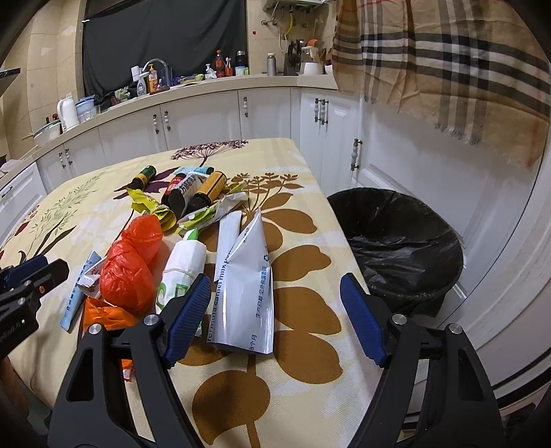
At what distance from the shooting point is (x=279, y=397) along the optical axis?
0.09 meters

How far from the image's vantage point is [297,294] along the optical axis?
143mm

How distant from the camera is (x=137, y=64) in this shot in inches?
42.08

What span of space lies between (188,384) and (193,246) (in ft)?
0.32

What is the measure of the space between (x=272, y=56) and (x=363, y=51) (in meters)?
1.13

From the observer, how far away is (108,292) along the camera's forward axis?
9.8 cm

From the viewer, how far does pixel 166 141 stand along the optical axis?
3.336 ft

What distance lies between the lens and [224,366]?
101mm

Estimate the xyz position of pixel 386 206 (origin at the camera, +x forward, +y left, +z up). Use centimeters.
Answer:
(40.6, -23.3, 3.2)

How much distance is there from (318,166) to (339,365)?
1.02 m

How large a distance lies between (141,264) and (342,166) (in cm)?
80.7

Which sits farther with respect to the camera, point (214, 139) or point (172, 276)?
point (214, 139)

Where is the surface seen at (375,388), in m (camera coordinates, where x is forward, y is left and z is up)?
(0.083, -0.056, -0.095)

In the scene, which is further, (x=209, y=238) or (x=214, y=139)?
(x=214, y=139)

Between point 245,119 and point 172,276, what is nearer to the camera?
point 172,276

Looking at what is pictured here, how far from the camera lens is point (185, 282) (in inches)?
4.91

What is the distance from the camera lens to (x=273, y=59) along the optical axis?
1226mm
